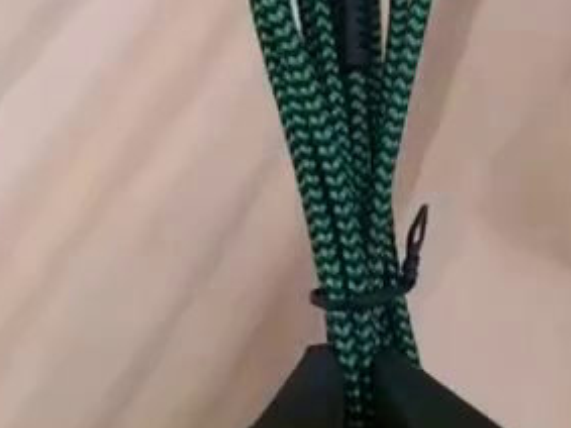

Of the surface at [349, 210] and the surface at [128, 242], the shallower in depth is the surface at [349, 210].
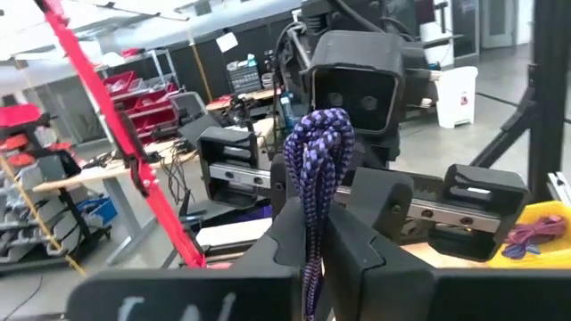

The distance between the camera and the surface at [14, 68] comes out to 165.8 inches.
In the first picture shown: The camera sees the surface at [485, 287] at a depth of 8.5 inches.
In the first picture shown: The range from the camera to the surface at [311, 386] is 3.5 inches.
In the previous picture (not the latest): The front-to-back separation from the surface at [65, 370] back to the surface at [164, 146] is 1.2 inches.
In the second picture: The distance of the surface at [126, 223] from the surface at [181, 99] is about 54.9 inches.
